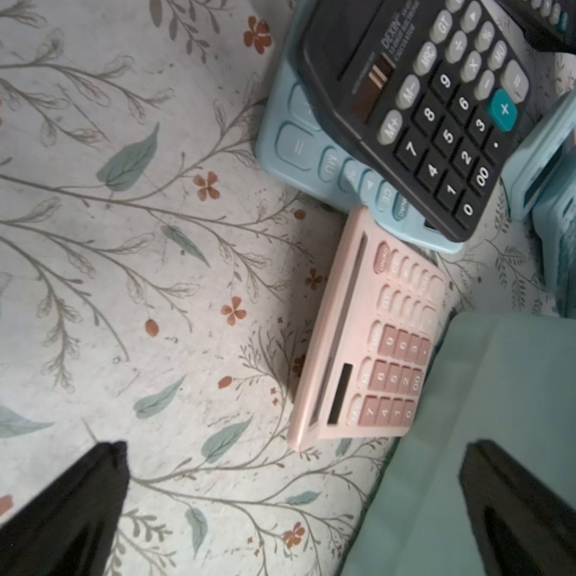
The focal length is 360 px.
TCP to the black calculator at [416, 82], side/vertical/depth components? Roughly is fine. Answer: 65 mm to the right, 80 mm up and 138 mm forward in the hand's frame.
Is the pink calculator at [375, 335] at a distance of less than 70 mm from the tips of the gripper fingers? Return a boolean. Answer: false
distance gripper fingertips→the box at [553, 408]? Roughly is fine. Answer: Close to 193 mm.
